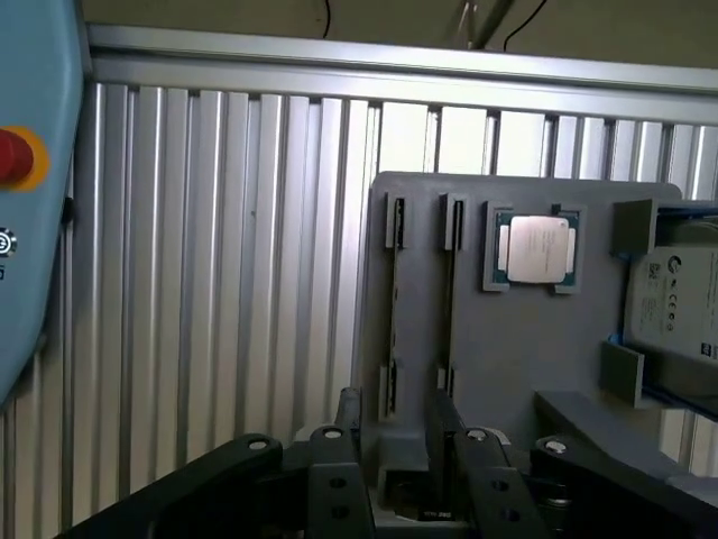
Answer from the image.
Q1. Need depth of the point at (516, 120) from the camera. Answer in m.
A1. around 0.297 metres

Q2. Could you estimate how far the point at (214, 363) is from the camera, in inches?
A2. around 11.9 inches

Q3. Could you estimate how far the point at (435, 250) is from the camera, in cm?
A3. around 29.2 centimetres

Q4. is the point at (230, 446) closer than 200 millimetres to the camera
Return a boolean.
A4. true

